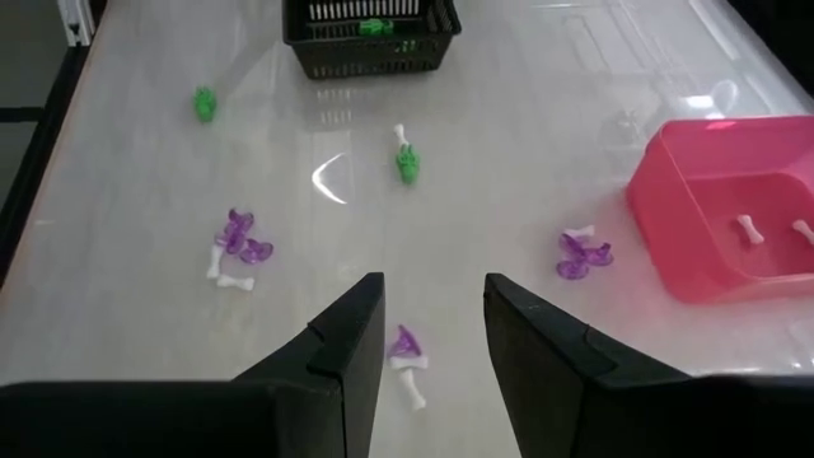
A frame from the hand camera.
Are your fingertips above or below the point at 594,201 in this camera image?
below
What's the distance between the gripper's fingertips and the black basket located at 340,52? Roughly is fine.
0.32 m
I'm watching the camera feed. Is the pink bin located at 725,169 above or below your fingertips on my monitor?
above
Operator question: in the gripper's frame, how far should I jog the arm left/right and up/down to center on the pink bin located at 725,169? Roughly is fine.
0.26 m right and 0.02 m down
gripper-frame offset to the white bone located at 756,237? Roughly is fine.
0.27 m right, 0.07 m down and 0.21 m forward
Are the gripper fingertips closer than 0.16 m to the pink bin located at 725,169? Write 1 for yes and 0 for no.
0
